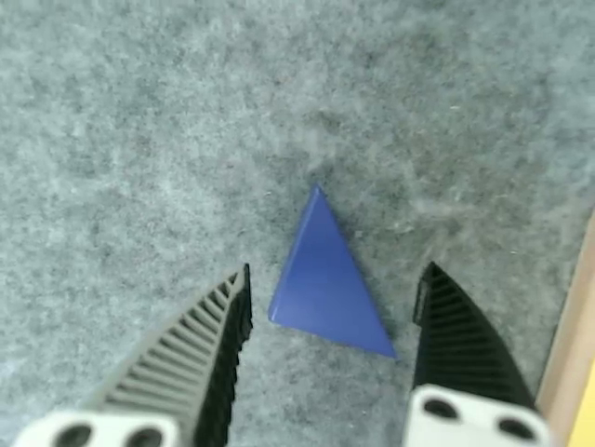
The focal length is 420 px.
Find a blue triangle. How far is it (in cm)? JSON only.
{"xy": [321, 298], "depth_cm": 14.3}
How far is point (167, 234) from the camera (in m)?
0.145
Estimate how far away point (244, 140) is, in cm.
13.9
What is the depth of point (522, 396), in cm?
8.0
